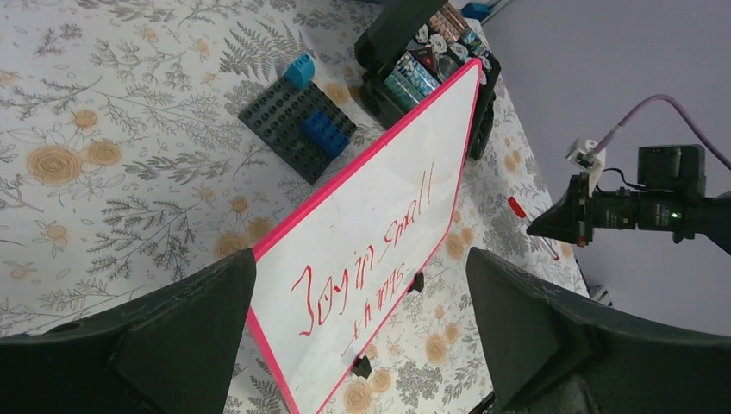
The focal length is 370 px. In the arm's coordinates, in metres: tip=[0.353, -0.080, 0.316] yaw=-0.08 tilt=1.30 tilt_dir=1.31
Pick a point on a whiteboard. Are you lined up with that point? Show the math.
Whiteboard: pixel (343, 254)
Spot straight below the gripper: (272, 291)
Offset right in the picture ≈ 0.065 m
Offset up in the picture ≈ 0.039 m
Picture right, in the arm's axes = (cos(yaw), sin(yaw)) = (cos(-0.08), sin(-0.08)) = (0.997, -0.080)
Picture up, in the arm's axes = (-sin(yaw), cos(yaw)) = (0.080, 0.997)
Move = offset right × picture right + offset up × picture up = 0.065 × (0.997, -0.080) + 0.039 × (0.080, 0.997) = (0.068, 0.034) m
Goal = tip + move = (0.353, -0.080) + (0.068, 0.034) = (0.421, -0.046) m
Length of the move = √(0.068² + 0.034²) = 0.076 m
Lined up (within 0.02 m)? 0.076 ≥ 0.02, so no
